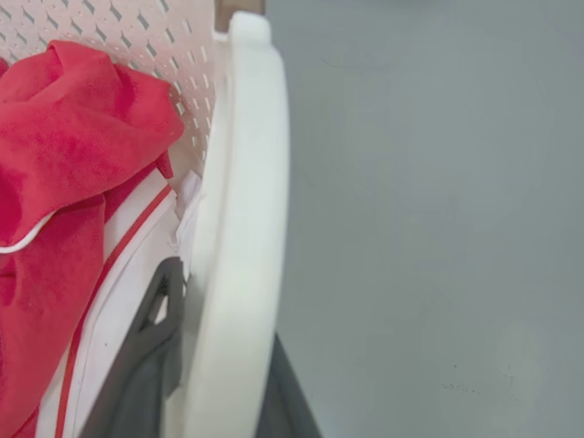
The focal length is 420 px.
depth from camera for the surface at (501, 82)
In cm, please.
24.1 cm

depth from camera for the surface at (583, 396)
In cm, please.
22.3 cm

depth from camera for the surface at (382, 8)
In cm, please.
24.3 cm

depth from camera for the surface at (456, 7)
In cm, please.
24.5 cm

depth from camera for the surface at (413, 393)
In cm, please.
21.9 cm

